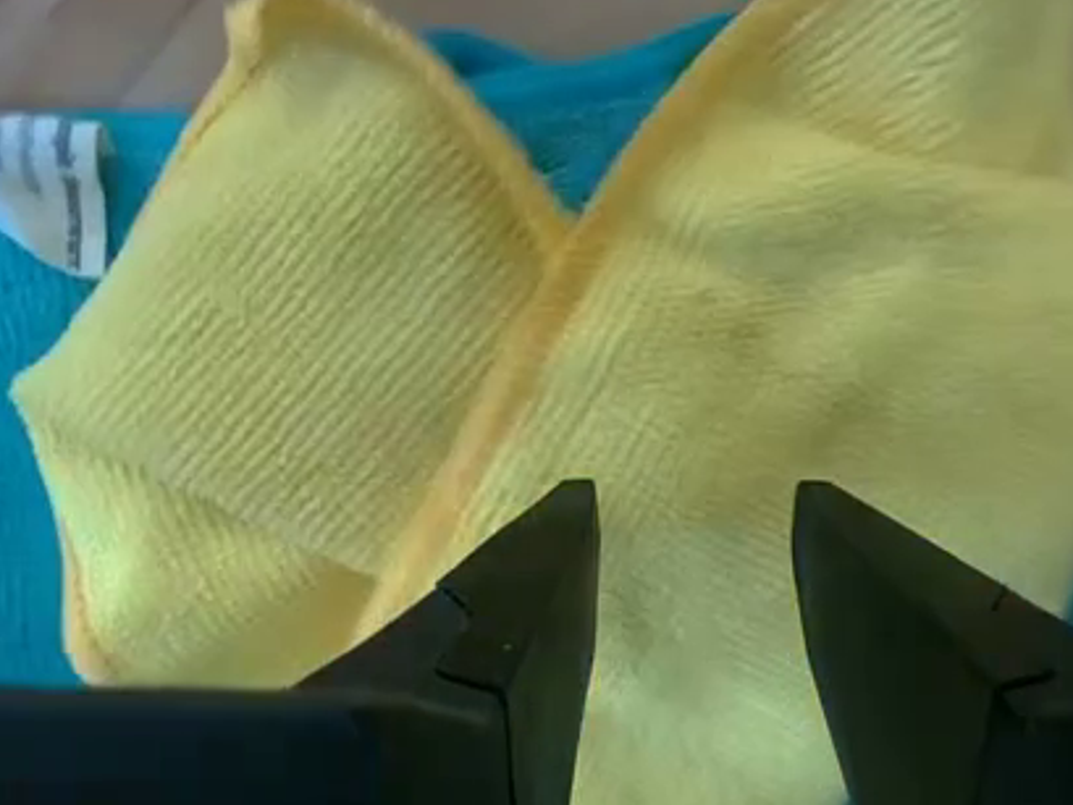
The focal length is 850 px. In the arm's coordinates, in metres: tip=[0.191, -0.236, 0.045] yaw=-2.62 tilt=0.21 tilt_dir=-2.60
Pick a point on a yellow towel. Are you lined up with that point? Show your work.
Yellow towel: pixel (649, 292)
Where the gripper would land: (681, 483)
Offset right in the image ≈ -0.003 m
Offset up in the image ≈ 0.026 m
Image right, in the arm's axes = (cos(yaw), sin(yaw)) = (cos(-2.62), sin(-2.62)) = (-0.867, -0.498)
Image up, in the arm's axes = (-sin(yaw), cos(yaw)) = (0.498, -0.867)
Move = offset right × image right + offset up × image up = -0.003 × (-0.867, -0.498) + 0.026 × (0.498, -0.867) = (0.016, -0.021) m
Goal = tip + move = (0.191, -0.236) + (0.016, -0.021) = (0.207, -0.257) m
Length of the move = √(0.016² + (-0.021)²) = 0.026 m
Lined up (within 0.02 m)? 0.026 ≥ 0.02, so no
